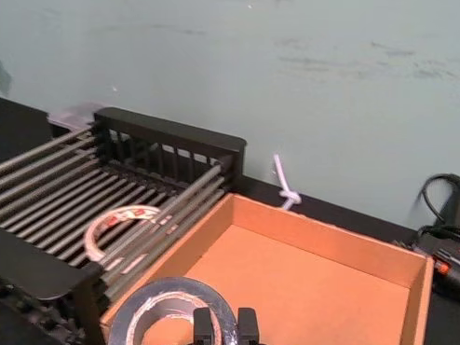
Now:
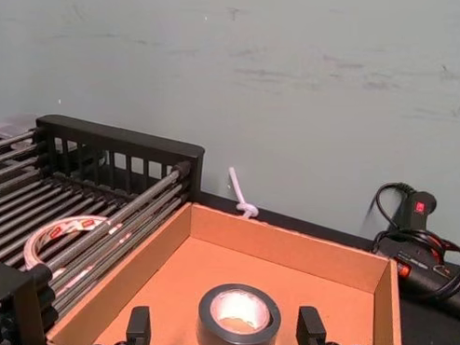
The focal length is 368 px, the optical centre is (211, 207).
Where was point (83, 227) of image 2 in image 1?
[135, 215]
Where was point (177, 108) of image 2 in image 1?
[223, 96]
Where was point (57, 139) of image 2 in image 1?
[112, 131]
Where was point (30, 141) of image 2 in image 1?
[89, 134]
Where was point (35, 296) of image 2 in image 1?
[90, 290]
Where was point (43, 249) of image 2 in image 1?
[101, 236]
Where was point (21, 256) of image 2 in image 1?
[82, 244]
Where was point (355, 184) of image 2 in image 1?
[401, 174]
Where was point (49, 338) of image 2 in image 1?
[103, 321]
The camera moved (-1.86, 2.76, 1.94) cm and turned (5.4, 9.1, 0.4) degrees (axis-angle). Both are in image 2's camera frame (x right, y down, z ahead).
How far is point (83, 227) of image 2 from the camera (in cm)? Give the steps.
Match in image 1: (135, 215)
Lens distortion: small
With the camera's turn undone = (135, 215) rotated by (-5.4, -9.1, -0.4) degrees = (71, 252)
Disparity in y = 252 - 227 = 25 px
Pixels from centre = 252 - 207 = 45 px
Depth = (focal length * move down - pixels from centre * move ahead) / disparity = (368 * 2.76 - 45 * 1.94) / 25 = (1015.68 - 87.3) / 25 = 928.38 / 25 = 37.1 cm
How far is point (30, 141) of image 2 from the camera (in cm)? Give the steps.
Match in image 1: (89, 134)
Lens distortion: small
With the camera's turn undone = (89, 134) rotated by (-5.4, -9.1, -0.4) degrees = (22, 167)
Disparity in y = 167 - 141 = 26 px
Pixels from centre = 167 - 207 = -40 px
Depth = (focal length * move down - pixels from centre * move ahead) / disparity = (368 * 2.76 - (-40) * 1.94) / 26 = (1015.68 - (-77.6)) / 26 = 1093.28 / 26 = 42.0 cm
